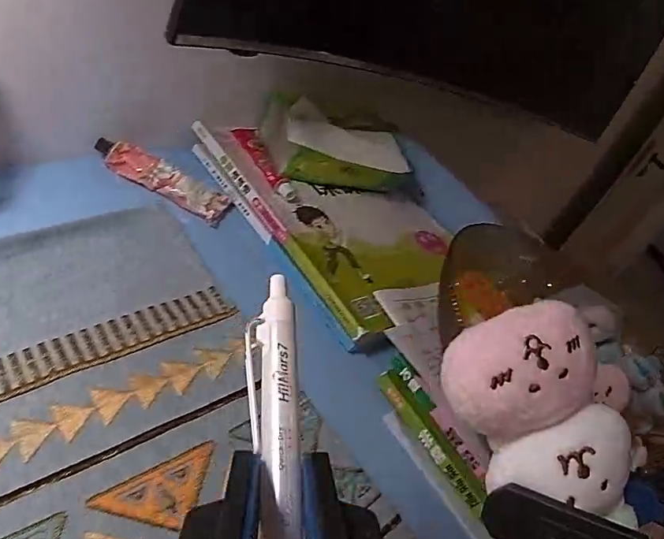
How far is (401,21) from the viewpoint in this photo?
0.39 metres

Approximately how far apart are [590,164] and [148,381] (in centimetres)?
151.9

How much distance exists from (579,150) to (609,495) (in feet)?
4.28

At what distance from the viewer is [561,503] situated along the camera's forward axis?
13.9 cm

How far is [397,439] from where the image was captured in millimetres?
333

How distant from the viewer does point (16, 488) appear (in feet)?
0.65

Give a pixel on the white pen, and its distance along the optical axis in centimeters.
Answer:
[277, 428], 11.1 centimeters

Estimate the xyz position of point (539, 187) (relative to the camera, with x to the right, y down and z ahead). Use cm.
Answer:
(57.1, -24.0, 124.6)

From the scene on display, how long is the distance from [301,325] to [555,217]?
146.5 centimetres

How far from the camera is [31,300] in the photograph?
0.28 meters

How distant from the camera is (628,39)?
65.8cm

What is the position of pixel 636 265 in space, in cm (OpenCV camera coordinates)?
(235.3, -11.4, 321.9)

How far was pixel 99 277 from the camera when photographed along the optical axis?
1.051ft

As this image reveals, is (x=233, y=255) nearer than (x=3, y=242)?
No

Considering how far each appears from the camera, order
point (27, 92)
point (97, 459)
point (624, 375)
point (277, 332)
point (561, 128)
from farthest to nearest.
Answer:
1. point (561, 128)
2. point (27, 92)
3. point (624, 375)
4. point (97, 459)
5. point (277, 332)

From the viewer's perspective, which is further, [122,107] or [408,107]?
[408,107]

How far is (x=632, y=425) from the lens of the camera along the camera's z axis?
31.1cm

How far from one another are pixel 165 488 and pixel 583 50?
752 mm
